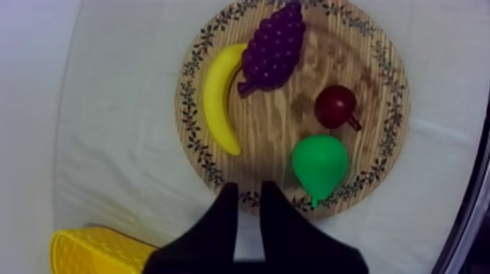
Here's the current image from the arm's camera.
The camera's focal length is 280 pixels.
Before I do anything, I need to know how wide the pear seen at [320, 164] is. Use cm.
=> 7.0 centimeters
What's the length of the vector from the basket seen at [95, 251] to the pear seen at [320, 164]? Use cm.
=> 34.6 centimeters
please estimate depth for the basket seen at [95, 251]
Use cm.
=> 35.6 centimeters
